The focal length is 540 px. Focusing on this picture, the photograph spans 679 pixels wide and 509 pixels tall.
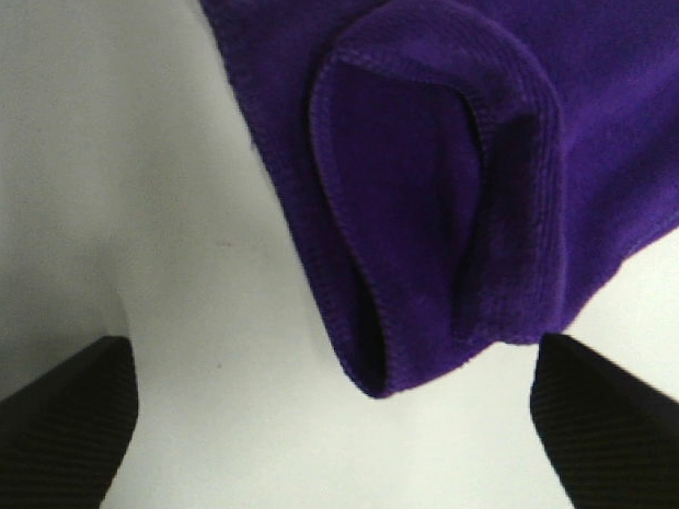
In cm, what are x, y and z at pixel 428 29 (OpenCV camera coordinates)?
(2.2, -5.6, 13.4)

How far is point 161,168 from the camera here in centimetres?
12.7

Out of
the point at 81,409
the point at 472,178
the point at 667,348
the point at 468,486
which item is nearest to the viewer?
the point at 81,409

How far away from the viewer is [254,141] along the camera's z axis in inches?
5.16

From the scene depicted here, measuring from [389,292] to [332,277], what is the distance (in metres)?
0.017

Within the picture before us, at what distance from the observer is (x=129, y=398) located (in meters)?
0.117

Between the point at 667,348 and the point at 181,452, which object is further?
the point at 667,348

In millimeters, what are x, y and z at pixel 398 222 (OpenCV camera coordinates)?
(16, -9, 150)

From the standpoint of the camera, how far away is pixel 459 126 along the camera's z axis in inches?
5.97

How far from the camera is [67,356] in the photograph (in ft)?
0.415

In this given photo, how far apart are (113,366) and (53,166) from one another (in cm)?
4.6

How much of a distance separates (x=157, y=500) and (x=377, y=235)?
0.292 feet

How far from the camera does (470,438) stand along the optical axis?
0.184 metres

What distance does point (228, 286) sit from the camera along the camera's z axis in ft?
0.457

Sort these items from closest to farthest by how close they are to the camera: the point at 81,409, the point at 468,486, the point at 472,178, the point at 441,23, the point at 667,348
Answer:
the point at 81,409 < the point at 441,23 < the point at 472,178 < the point at 468,486 < the point at 667,348

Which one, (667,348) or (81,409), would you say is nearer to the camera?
(81,409)

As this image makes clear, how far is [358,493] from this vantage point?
6.65 inches

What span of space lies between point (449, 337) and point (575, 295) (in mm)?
46

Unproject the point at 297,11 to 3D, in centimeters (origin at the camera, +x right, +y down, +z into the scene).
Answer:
(-1.0, -5.8, 12.8)

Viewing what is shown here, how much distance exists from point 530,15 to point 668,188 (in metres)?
0.077

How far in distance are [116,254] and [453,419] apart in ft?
0.383

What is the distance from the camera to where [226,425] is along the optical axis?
0.146 metres
